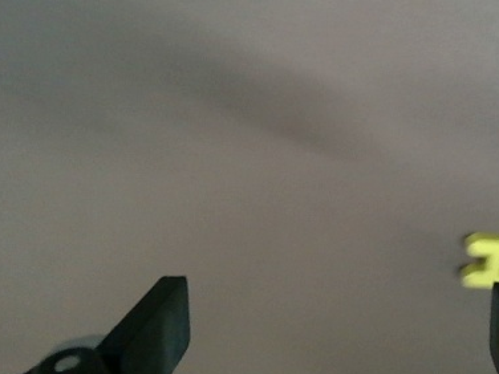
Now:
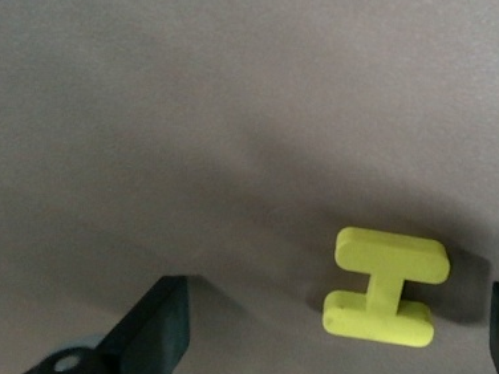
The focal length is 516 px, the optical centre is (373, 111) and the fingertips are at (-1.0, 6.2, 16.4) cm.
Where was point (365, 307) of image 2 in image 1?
[486, 271]
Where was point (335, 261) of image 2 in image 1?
[465, 251]
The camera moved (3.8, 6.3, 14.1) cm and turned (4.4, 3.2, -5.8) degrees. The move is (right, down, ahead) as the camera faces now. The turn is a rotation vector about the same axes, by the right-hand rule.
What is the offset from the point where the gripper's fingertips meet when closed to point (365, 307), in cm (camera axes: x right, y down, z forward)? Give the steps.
Match in image 1: (486, 271)
Lens distortion: small
Corrected for the turn = (486, 271) rotated by (-4.4, -3.2, 5.8) degrees = (440, 323)
Disparity in x = 440 − 365 = 75 px
Pixels from centre = 440 − 373 = 67 px
Depth = (focal length × move right − pixels from centre × move ahead) ÷ disparity = (516 × 3.8 − 67 × 14.1) ÷ 75 = (1960.8 − 944.7) ÷ 75 = 1016.1 ÷ 75 = 13.5 cm
Right of the camera = (x − centre x) × depth ÷ focal length = (365 − 373) × 13.5 ÷ 516 = -0.2 cm
Down from the camera = (y − centre y) × depth ÷ focal length = (307 − 111) × 13.5 ÷ 516 = 5.1 cm
From the fingertips = (right, down, depth) − fingertips = (-0.2, 5.1, 13.5) − (-1.0, 6.2, 16.4) = (0.8, -1.1, -2.9) cm
Is that point where the fingertips would close? maybe
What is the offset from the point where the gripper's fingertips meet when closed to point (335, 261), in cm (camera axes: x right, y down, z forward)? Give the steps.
Match in image 1: (465, 251)
Lens distortion: small
Corrected for the turn = (465, 251) rotated by (-4.4, -3.2, 5.8) degrees = (421, 301)
Disparity in x = 421 − 335 = 86 px
Pixels from centre = 421 − 373 = 48 px
Depth = (focal length × move right − pixels from centre × move ahead) ÷ disparity = (516 × 3.8 − 48 × 14.1) ÷ 86 = (1960.8 − 676.8) ÷ 86 = 1284 ÷ 86 = 14.9 cm
Right of the camera = (x − centre x) × depth ÷ focal length = (335 − 373) × 14.9 ÷ 516 = -1.1 cm
Down from the camera = (y − centre y) × depth ÷ focal length = (261 − 111) × 14.9 ÷ 516 = 4.3 cm
From the fingertips = (right, down, depth) − fingertips = (-1.1, 4.3, 14.9) − (-1.0, 6.2, 16.4) = (-0.1, -1.9, -1.5) cm
Is that point where the fingertips would close? no
